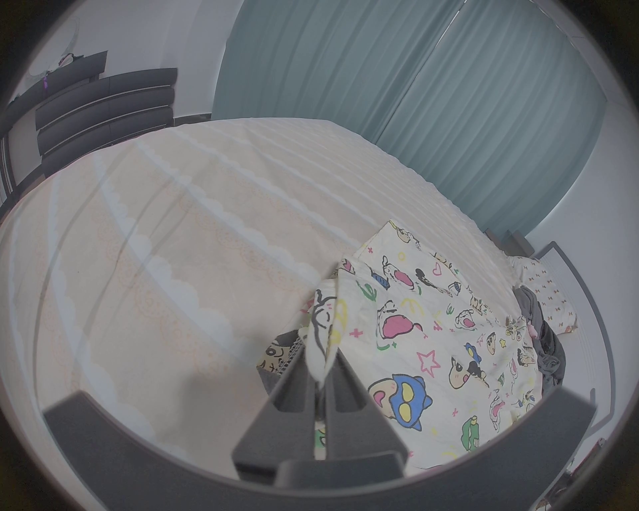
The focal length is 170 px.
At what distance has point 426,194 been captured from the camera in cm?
60.7

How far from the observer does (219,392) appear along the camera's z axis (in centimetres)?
7.1

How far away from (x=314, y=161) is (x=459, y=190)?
1.370 m

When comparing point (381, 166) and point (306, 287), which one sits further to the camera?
point (381, 166)

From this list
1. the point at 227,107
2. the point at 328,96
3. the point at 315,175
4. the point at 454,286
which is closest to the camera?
the point at 454,286

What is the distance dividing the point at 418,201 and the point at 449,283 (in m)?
0.355

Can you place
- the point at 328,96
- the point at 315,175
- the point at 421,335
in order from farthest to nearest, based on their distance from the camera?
1. the point at 328,96
2. the point at 315,175
3. the point at 421,335

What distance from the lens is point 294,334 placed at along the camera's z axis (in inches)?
4.12

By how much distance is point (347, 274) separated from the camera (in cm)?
12.3

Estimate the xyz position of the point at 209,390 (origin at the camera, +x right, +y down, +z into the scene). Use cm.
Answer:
(-5.9, 7.3, 6.9)

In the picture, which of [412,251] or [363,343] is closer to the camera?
[363,343]

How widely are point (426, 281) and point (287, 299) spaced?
18.2 cm

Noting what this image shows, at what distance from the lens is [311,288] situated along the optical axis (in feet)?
0.458

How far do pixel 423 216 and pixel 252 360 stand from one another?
0.469 meters

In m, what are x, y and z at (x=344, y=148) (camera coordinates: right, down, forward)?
(0.089, -0.358, 0.519)

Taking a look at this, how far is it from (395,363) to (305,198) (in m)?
0.205

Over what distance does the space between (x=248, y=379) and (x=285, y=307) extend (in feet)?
0.178

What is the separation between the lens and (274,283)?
0.130m

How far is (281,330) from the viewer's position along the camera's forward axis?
0.109m

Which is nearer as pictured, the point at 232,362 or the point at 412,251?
the point at 232,362

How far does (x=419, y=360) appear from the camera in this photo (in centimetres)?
10.9

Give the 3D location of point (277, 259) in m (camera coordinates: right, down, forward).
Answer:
(-0.035, 0.004, 0.144)

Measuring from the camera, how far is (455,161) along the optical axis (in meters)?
0.957
